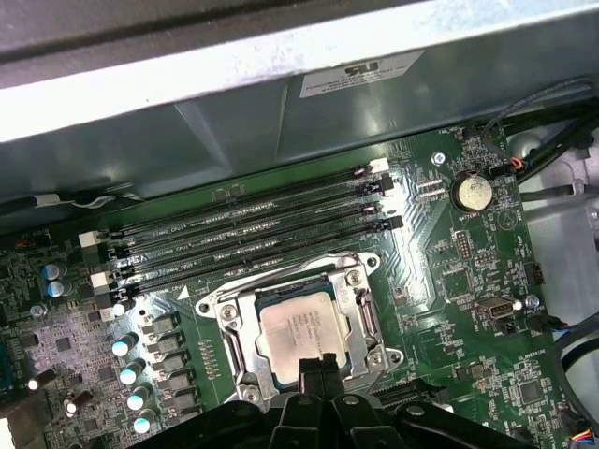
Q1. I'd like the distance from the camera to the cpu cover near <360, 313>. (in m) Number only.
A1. 0.200

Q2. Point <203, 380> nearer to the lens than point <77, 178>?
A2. No.

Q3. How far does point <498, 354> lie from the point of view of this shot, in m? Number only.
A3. 0.215

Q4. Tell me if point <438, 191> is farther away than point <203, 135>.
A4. Yes.

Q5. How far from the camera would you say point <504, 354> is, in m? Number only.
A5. 0.215

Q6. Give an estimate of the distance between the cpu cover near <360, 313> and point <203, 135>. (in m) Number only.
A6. 0.129

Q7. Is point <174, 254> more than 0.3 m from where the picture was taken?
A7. No.

